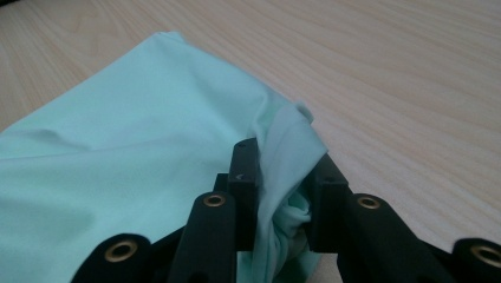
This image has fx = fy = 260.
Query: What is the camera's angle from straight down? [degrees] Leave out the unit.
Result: 35
